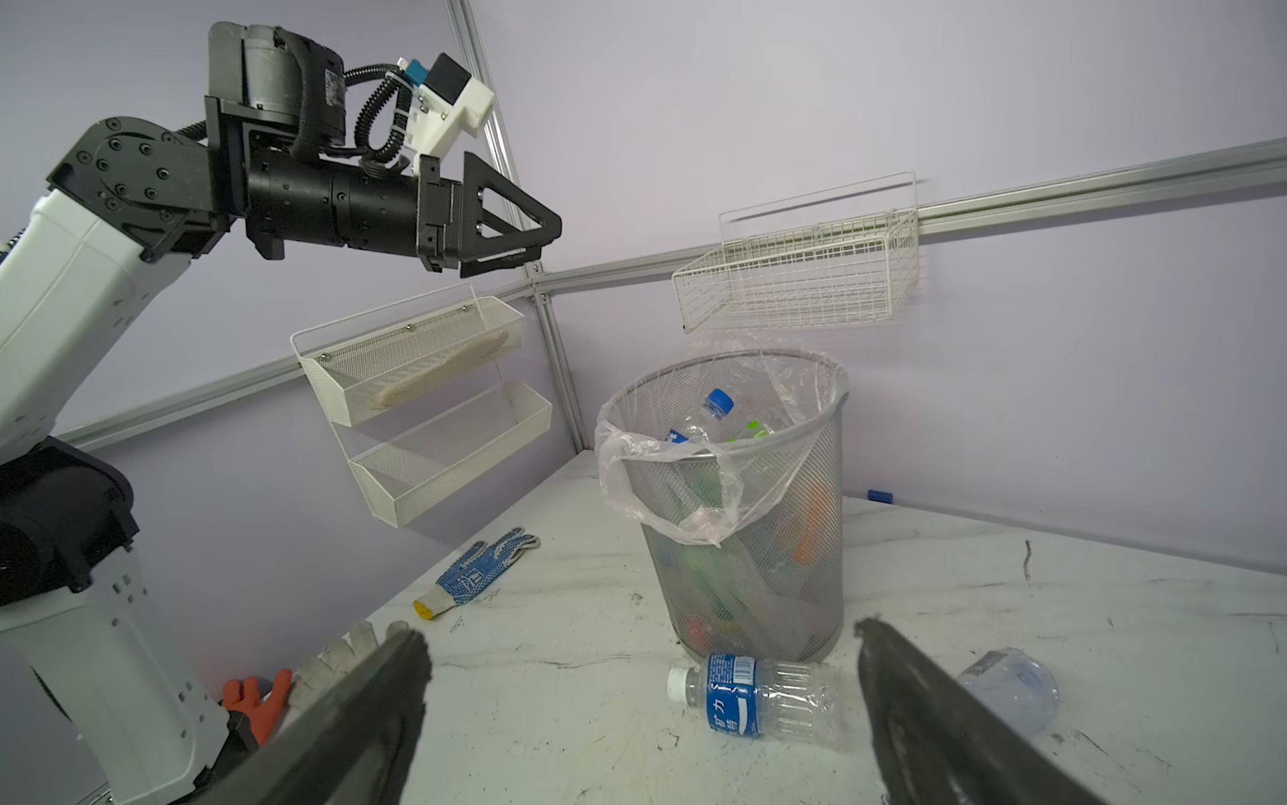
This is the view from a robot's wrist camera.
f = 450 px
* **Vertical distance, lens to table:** 46.5 cm
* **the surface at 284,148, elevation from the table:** 56.0 cm
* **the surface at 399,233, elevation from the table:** 49.4 cm
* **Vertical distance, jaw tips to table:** 38.8 cm
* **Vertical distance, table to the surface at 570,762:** 0.0 cm
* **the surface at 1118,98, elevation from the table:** 45.9 cm
